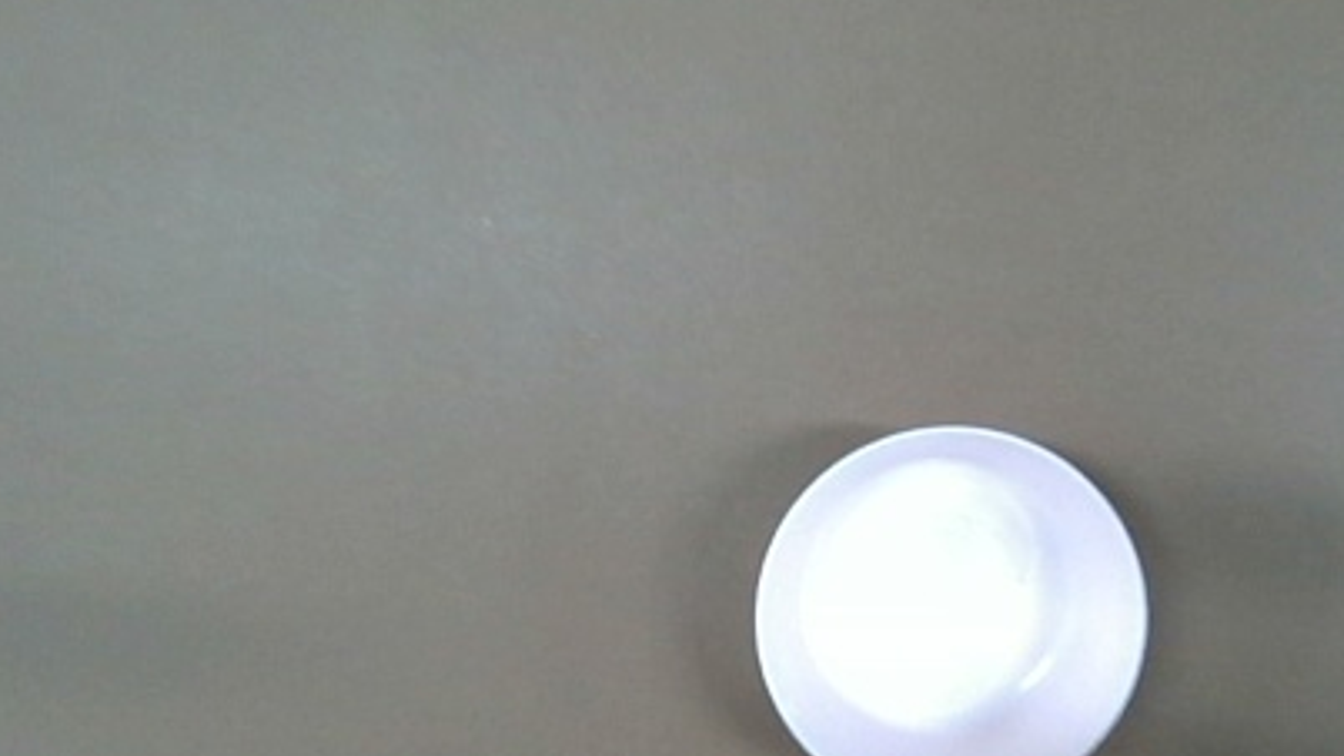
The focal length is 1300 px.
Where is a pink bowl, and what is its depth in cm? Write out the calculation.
Pixel: (954, 613)
Endpoints: (753, 620), (1148, 620)
Size in pixels = 1148 − 753 = 395 px
Actual size ≈ 12.8 cm
Distance = focal length × actual size / size in pixels = 1300 × 12.8 / 395 = 42.1 cm
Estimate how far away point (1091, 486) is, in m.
0.435
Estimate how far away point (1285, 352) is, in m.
0.426
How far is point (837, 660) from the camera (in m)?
0.436
